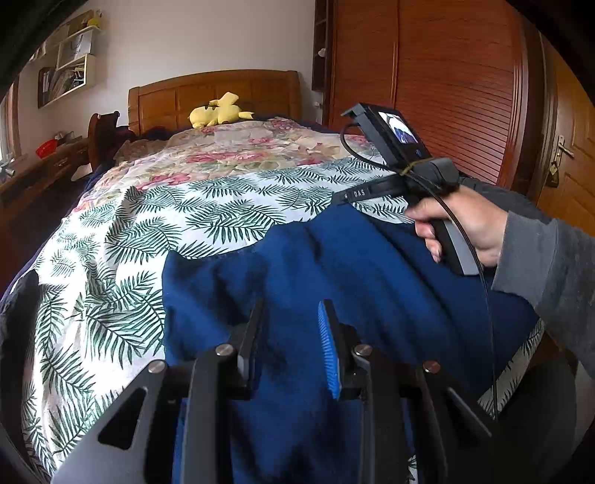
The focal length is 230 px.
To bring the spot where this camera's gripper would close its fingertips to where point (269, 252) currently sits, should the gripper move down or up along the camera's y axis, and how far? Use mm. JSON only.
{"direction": "up", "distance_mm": 28}

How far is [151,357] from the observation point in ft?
0.581

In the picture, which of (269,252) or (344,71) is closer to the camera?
(269,252)

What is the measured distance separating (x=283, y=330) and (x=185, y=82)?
1962mm

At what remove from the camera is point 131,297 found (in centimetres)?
25.8

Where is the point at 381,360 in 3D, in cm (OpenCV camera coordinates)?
(3.2, 4.2, 7.3)

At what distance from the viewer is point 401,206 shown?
0.505 meters

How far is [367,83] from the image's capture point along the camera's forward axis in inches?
42.75

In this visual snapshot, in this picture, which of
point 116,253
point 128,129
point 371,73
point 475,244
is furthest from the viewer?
point 128,129

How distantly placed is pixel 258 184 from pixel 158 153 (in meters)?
0.841

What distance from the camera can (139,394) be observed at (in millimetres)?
52

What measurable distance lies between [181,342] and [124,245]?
0.305 metres

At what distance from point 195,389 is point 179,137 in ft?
5.210

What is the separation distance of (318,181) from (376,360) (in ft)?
1.937

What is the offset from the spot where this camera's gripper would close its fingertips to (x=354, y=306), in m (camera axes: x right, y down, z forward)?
(0.057, 0.022, 0.078)

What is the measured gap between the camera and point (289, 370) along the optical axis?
16.4 centimetres

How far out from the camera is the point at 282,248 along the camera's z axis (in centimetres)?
29.7

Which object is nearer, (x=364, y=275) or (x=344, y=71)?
(x=364, y=275)

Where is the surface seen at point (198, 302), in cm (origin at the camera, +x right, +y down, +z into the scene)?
(-9.7, 5.5, 21.1)

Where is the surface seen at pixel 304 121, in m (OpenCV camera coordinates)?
(0.078, -1.028, 1.656)

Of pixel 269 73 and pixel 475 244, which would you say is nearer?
pixel 475 244

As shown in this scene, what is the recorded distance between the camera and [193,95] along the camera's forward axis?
1.371 m

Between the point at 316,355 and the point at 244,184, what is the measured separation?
52.5cm

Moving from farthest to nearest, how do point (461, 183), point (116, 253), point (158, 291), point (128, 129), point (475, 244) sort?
1. point (128, 129)
2. point (461, 183)
3. point (116, 253)
4. point (158, 291)
5. point (475, 244)

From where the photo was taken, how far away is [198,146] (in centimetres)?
115.0

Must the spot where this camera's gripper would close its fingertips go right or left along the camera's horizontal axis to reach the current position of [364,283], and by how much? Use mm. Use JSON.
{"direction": "right", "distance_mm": 73}

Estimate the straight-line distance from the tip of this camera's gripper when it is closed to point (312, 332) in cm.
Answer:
8.1
